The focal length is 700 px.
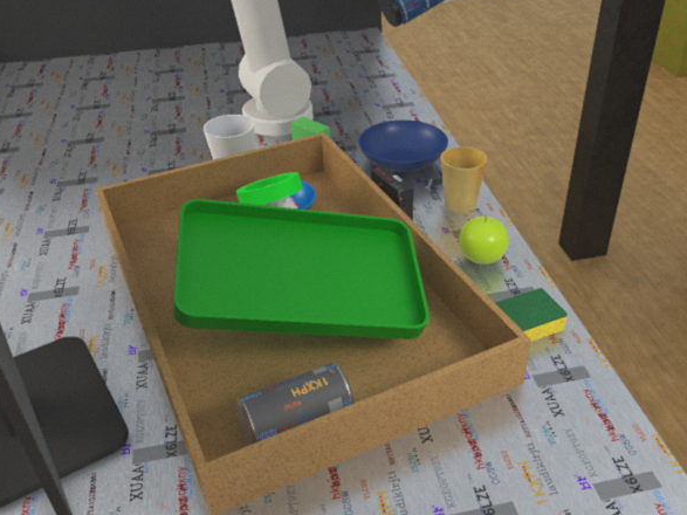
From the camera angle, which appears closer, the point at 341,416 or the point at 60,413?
the point at 341,416

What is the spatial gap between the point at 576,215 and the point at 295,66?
1.420 m

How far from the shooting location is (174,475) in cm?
78.3

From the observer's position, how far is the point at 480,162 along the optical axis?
115.7 cm

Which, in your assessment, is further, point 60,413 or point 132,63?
point 132,63

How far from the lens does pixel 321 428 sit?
739 mm

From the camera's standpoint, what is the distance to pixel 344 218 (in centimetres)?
96.6

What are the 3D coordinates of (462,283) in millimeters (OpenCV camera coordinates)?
(157, 35, 917)

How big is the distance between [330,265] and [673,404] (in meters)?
1.483

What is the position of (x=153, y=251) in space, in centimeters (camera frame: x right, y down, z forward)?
(-29.8, -1.0, 111.4)

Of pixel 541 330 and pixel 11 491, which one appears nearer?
pixel 11 491

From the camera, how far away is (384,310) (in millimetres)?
895

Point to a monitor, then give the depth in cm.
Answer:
(45, 370), 90.6 cm

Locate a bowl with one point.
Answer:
(403, 144)

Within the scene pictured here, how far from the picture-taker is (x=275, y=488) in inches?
29.94

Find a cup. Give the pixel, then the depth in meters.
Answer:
(462, 180), 1.124 meters

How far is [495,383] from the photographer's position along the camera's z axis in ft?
2.750

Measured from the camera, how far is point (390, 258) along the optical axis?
0.959 m

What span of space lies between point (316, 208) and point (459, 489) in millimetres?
577

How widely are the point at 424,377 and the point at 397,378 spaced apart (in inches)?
3.98
